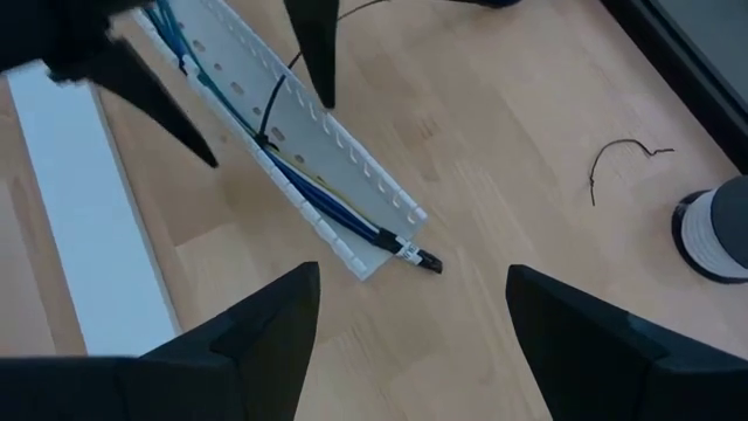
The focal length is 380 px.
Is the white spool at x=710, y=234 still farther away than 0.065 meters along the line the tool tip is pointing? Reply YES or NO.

YES

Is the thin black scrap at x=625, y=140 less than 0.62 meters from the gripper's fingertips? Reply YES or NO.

YES

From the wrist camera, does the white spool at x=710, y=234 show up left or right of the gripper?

right

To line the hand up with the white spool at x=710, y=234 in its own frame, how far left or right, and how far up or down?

right 0.202 meters / down 0.042 meters

